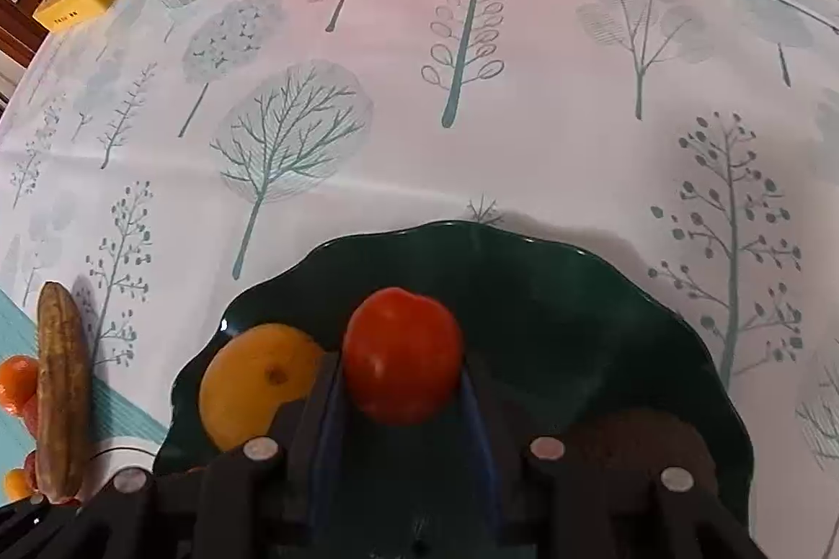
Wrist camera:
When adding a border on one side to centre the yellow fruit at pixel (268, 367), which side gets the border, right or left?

left

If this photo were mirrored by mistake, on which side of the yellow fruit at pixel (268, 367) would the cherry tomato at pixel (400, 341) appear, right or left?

left

